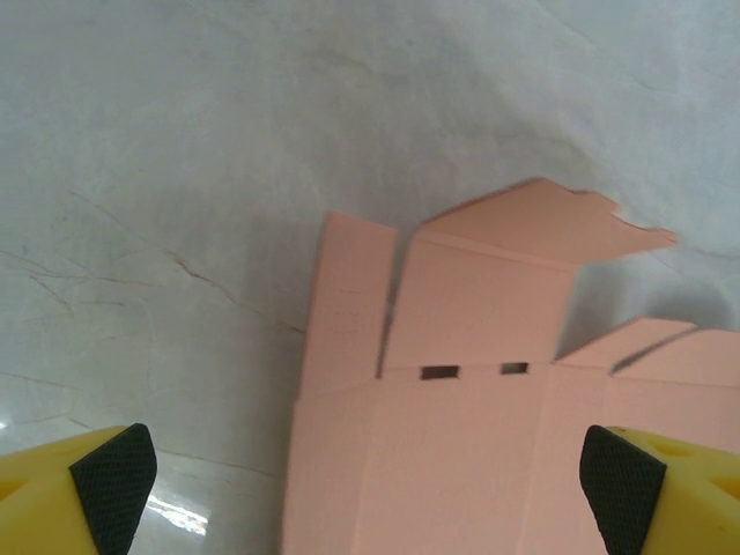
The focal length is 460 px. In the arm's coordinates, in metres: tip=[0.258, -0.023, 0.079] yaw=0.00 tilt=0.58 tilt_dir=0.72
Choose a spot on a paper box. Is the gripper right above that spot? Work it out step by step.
Paper box: at (441, 427)
Spot straight below the gripper: (296, 386)
Gap right in the image ≈ 0.059 m
Gap up in the image ≈ -0.028 m
Image right, in the arm's axes = (cos(yaw), sin(yaw)) = (cos(0.00), sin(0.00)) = (1.000, 0.000)
Image up, in the arm's axes = (-sin(yaw), cos(yaw)) = (0.000, 1.000)
Move = gap right × image right + gap up × image up = 0.059 × (1.000, 0.000) + (-0.028) × (0.000, 1.000) = (0.059, -0.028) m
Target = tip + move = (0.258, -0.023) + (0.059, -0.028) = (0.317, -0.051) m
Length of the move = √(0.059² + (-0.028)²) = 0.065 m
Lined up (within 0.02 m)? 0.065 ≥ 0.02, so no
